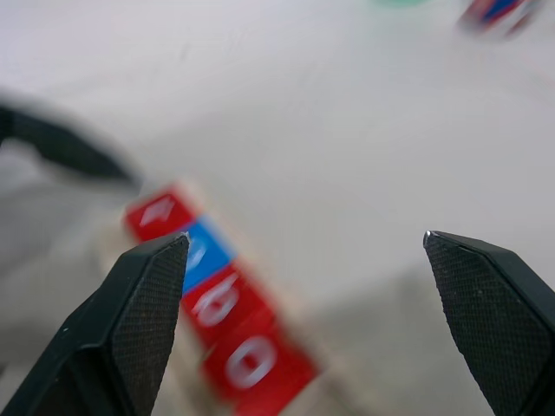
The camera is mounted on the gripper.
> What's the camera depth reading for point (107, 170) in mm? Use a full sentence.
Relative to the camera, point (107, 170) sits at a depth of 156 mm.
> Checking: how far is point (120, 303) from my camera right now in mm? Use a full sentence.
The distance between the lens and point (120, 303) is 63 mm.
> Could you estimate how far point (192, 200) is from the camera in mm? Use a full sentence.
Along the camera's viewing axis, point (192, 200) is 191 mm out.
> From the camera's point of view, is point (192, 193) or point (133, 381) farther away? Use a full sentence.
Between point (133, 381) and point (192, 193), the one lying at greater depth is point (192, 193).
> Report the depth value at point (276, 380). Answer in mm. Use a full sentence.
As far as I can tell, point (276, 380) is 122 mm from the camera.
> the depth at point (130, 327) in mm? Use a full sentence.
From the viewpoint of this photo, point (130, 327) is 63 mm away.
